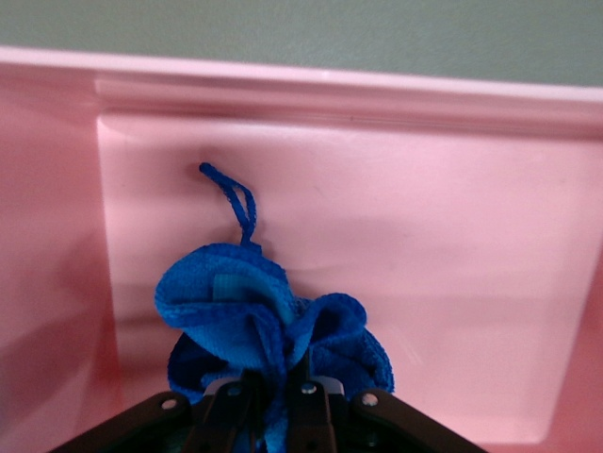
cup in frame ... no
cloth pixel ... (254, 311)
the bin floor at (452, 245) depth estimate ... 209 mm
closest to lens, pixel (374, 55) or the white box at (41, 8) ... white box not visible
